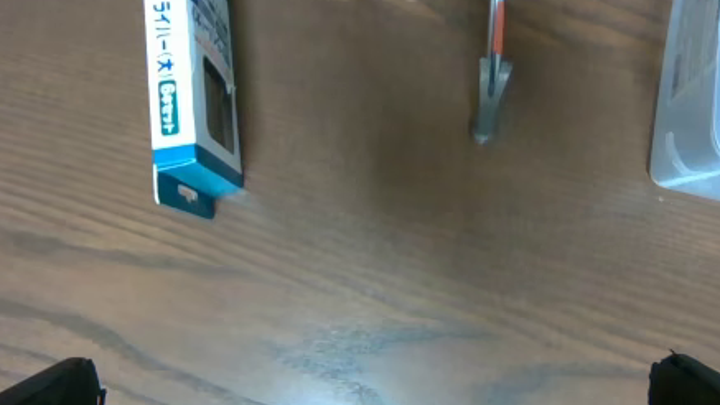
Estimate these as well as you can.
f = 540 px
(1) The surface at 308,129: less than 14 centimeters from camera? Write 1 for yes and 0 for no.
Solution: 0
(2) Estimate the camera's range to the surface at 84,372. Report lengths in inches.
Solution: 3.7 inches
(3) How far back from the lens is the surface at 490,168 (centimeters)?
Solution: 31.6 centimeters
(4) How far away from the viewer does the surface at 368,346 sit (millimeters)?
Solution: 306 millimeters
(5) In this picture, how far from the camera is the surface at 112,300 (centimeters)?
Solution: 32.3 centimeters
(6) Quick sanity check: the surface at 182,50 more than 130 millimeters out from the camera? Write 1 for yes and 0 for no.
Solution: 1
